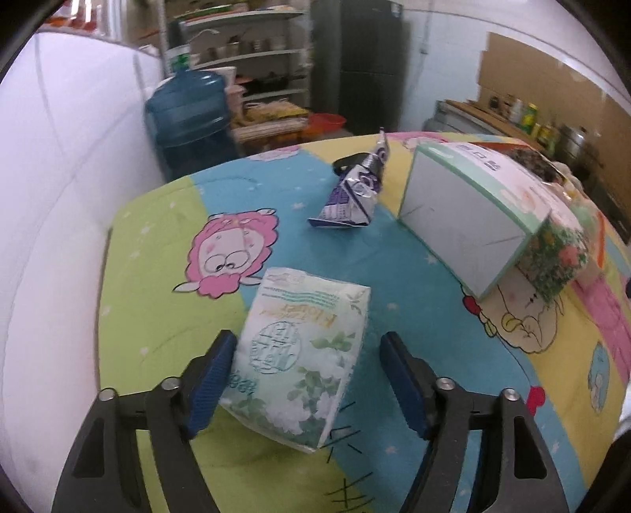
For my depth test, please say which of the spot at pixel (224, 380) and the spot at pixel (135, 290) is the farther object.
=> The spot at pixel (135, 290)
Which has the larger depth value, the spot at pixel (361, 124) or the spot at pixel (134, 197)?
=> The spot at pixel (361, 124)
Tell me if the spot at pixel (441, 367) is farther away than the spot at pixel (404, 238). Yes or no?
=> No
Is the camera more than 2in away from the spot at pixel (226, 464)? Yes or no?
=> Yes
